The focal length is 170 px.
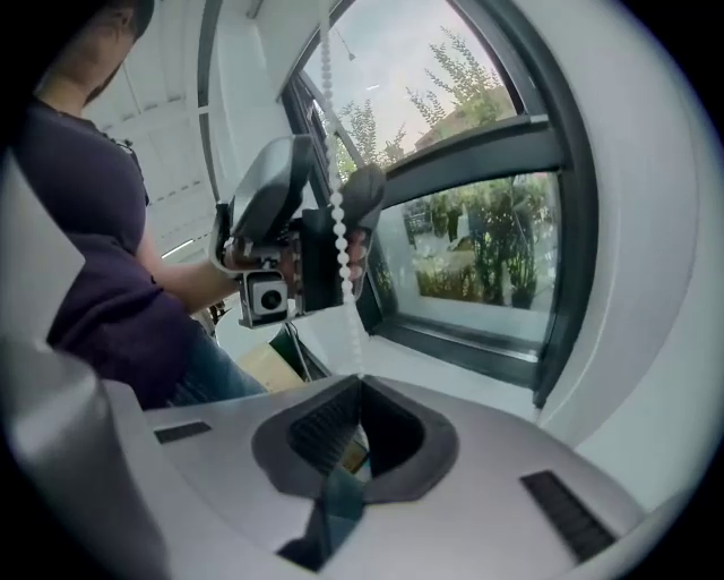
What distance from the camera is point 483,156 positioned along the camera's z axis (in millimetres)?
239

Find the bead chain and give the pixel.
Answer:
(336, 225)

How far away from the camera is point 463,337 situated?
0.628 meters

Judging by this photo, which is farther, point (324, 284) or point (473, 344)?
point (473, 344)

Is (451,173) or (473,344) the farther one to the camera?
(473,344)

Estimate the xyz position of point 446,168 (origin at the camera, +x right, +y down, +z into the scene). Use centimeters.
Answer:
(18.1, -27.2, 30.4)

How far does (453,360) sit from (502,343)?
19.9 centimetres

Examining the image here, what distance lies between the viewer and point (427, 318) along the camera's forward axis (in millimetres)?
835

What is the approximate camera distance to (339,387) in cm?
8.6

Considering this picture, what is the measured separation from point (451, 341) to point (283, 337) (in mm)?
1081

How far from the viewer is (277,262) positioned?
148mm

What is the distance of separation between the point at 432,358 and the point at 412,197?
22.76 inches

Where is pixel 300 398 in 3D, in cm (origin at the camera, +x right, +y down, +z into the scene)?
(-3.0, 5.0, 7.0)

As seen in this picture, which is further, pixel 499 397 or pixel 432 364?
pixel 432 364

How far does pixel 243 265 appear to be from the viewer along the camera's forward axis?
0.443ft

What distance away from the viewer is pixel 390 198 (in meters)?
0.451

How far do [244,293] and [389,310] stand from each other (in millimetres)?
872

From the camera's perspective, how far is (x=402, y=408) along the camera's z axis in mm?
66
